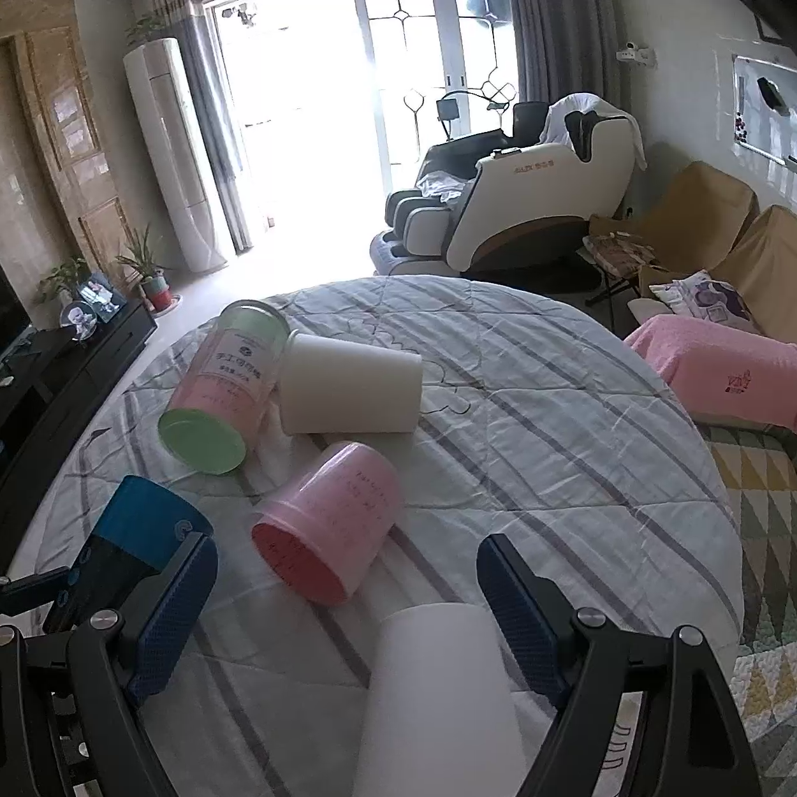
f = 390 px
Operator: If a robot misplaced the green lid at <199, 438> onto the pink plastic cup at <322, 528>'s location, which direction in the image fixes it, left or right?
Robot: Left.
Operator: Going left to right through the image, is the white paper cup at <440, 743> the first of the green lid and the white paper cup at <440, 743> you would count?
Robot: No.
